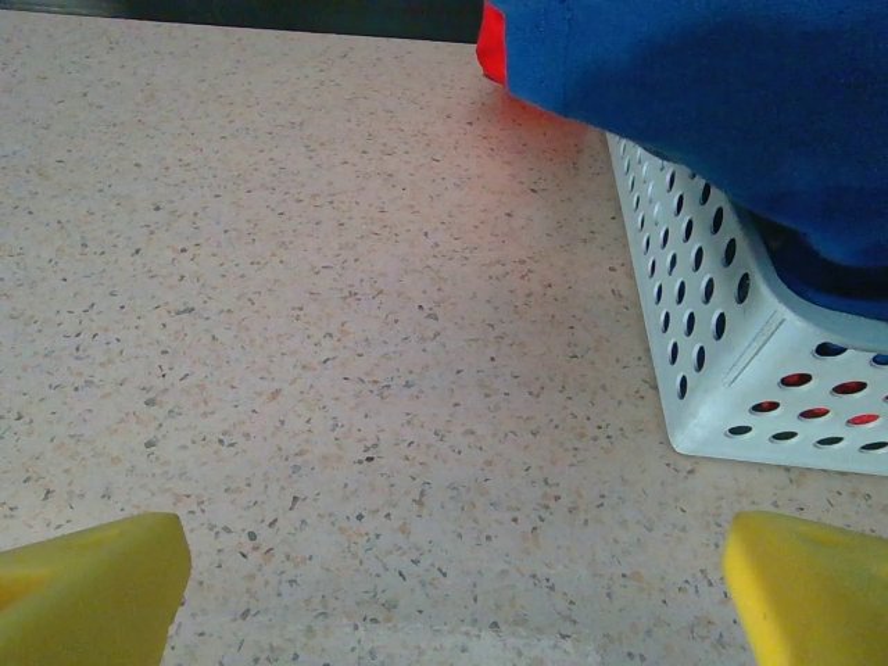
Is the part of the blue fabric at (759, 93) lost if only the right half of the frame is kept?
no
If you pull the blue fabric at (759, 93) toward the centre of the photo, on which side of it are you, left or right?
left
